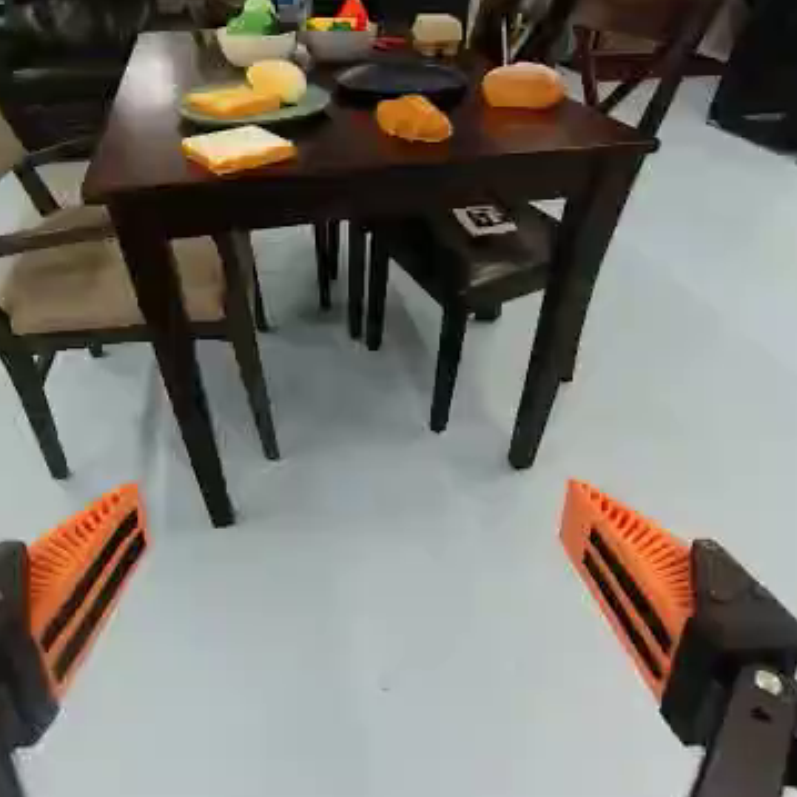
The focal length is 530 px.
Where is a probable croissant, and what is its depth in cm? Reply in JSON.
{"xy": [416, 118], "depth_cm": 75.4}
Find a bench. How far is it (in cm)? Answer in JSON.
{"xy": [140, 140], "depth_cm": 75.5}
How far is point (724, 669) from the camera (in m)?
0.110
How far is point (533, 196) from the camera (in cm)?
79.0
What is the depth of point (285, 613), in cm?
101.1
